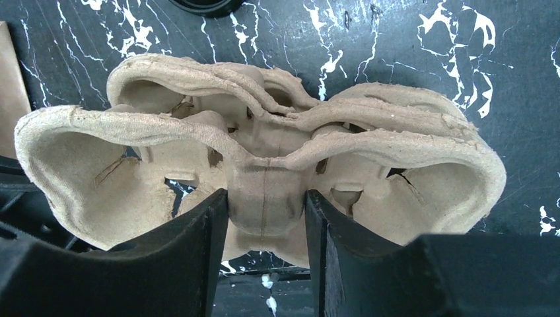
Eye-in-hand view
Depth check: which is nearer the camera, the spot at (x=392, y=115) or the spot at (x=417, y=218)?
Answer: The spot at (x=392, y=115) sits closer.
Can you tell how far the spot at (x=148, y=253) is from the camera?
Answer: The camera is 0.062 m from the spot at (x=148, y=253).
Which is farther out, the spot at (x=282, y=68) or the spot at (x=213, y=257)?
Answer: The spot at (x=282, y=68), by depth.
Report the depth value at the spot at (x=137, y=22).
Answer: Roughly 0.264 m from the viewpoint.
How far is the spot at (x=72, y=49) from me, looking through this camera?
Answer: About 0.287 m from the camera.
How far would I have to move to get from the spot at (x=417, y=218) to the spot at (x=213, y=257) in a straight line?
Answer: roughly 0.107 m
